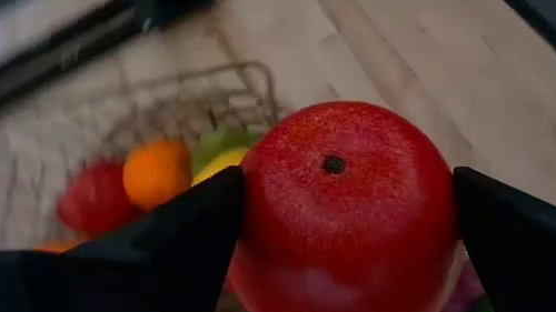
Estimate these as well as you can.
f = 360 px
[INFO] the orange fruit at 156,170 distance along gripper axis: 0.21 m.
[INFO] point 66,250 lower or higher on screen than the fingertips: Lower.
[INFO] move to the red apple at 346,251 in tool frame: 0.00 m to the left, 0.01 m down, 0.02 m back.
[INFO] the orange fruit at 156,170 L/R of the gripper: Left.
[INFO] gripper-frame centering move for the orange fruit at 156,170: 0.17 m to the left, 0.10 m down.
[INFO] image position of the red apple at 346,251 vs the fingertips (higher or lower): Lower.
